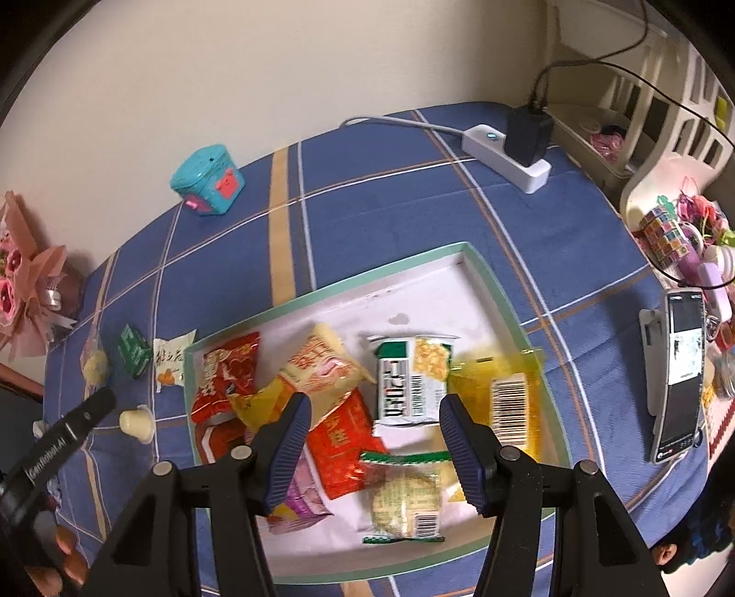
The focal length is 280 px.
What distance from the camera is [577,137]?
0.294 meters

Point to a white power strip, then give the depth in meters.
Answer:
[501, 158], 0.268 meters

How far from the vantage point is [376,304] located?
9.83 inches

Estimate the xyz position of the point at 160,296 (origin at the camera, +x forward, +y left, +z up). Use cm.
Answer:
(31.1, 29.5, 3.7)

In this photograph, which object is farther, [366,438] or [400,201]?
[400,201]

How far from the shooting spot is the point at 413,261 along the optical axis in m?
0.234

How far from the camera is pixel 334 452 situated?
7.80 inches

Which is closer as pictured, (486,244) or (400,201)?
(486,244)

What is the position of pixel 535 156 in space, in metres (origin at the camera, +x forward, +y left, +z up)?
(0.235, -0.183, 0.187)

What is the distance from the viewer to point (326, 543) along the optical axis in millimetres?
180

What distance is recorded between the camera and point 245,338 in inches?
9.60

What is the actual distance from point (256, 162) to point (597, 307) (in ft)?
1.682

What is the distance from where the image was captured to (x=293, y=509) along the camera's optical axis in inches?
6.39

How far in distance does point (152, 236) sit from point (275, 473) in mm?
516

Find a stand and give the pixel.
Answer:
[653, 363]

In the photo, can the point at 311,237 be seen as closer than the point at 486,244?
No

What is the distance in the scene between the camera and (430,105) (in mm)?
368

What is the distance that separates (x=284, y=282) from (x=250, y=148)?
0.930 ft

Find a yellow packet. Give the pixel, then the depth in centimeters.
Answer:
[321,367], 17.8 centimeters

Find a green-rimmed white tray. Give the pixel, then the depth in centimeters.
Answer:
(464,261), 24.2 centimeters

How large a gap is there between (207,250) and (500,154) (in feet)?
1.279
